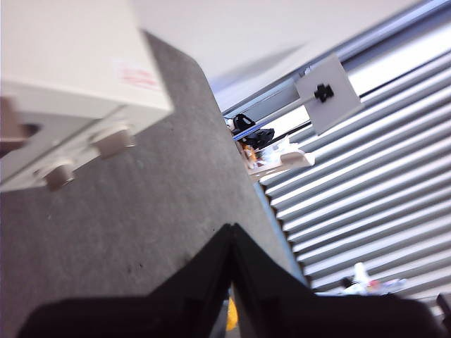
1. how far should the hand go to the side and up or down to be in front of the oven near column 71, row 63
Roughly is fine.
left: 10 cm, then up: 6 cm
2. After a 18 cm push forward along its pointing axis, is the end effector still shy of the oven near column 71, row 63? (Y/N)
N
